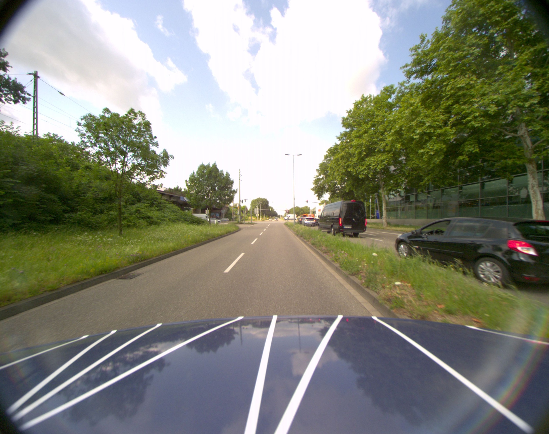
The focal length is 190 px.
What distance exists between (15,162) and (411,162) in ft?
96.5

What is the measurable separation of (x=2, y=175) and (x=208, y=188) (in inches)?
775

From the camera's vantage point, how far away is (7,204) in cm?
855

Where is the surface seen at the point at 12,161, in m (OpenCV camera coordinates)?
(-12.93, -2.84, 9.48)

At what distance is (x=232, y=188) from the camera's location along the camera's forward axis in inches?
1025

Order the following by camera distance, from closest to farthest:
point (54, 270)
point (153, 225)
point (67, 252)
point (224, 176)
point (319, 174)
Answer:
point (54, 270)
point (67, 252)
point (153, 225)
point (224, 176)
point (319, 174)

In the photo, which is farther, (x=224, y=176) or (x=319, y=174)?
(x=319, y=174)

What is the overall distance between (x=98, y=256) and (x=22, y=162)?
739 cm

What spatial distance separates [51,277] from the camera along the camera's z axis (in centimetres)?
426

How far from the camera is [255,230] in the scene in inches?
980

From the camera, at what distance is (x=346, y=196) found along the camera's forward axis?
38.3 metres

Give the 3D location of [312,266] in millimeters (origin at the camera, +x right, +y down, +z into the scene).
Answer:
(1317, 1665, 6798)

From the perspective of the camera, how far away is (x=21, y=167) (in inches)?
364

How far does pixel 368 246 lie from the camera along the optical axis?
11135 millimetres

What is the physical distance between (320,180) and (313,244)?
31712 millimetres

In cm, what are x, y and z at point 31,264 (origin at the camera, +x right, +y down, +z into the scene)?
(-723, 135, 570)

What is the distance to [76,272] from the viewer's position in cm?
480

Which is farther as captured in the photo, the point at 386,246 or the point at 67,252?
the point at 386,246

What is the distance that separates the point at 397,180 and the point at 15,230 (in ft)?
91.3

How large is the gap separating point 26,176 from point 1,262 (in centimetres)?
675

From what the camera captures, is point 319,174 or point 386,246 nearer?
point 386,246

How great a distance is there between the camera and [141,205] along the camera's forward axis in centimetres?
1786

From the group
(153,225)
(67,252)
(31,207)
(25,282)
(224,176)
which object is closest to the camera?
(25,282)
